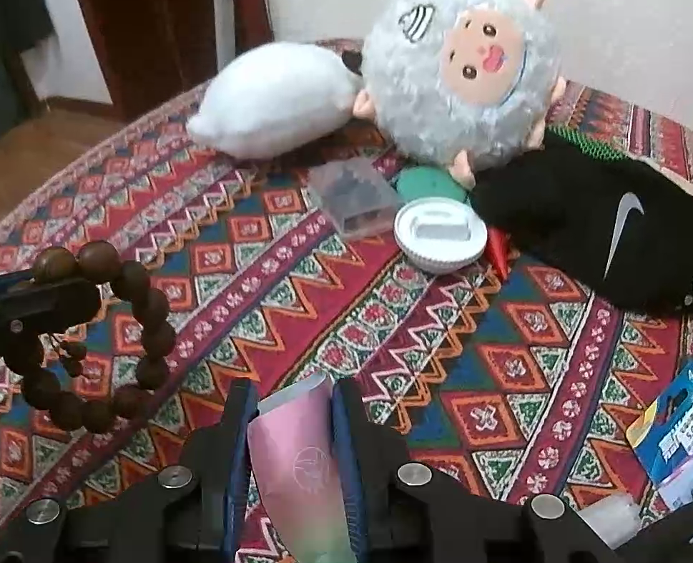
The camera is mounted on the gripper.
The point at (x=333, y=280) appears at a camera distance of 34.3 cm.
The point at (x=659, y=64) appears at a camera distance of 47.0 cm.
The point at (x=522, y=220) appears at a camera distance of 34.1 cm.
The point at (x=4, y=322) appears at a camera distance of 15.2 cm.
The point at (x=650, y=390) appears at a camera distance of 26.2 cm.
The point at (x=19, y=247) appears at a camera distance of 40.5 cm.
